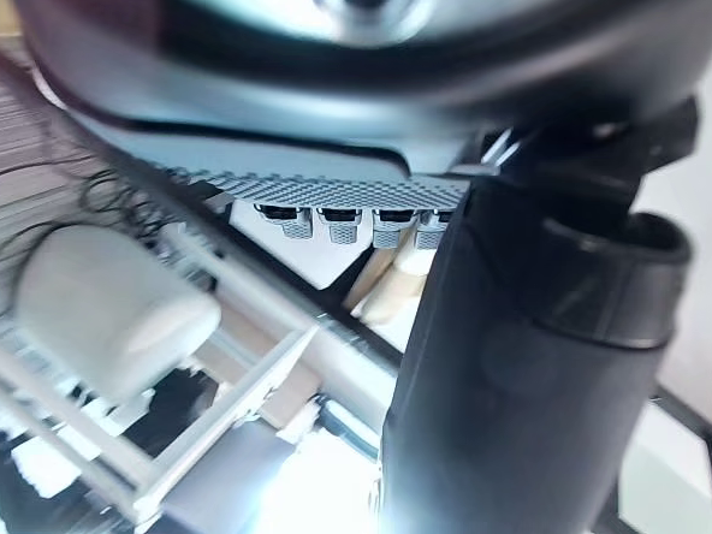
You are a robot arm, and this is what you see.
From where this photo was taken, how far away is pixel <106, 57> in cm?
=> 4.6
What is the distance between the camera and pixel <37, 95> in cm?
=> 37.0
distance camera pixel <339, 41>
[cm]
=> 4.1
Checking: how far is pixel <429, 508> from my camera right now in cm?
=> 5.8
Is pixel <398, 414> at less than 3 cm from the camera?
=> No
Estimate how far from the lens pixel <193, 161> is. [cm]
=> 6.5
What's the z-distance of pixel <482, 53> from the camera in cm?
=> 4.0
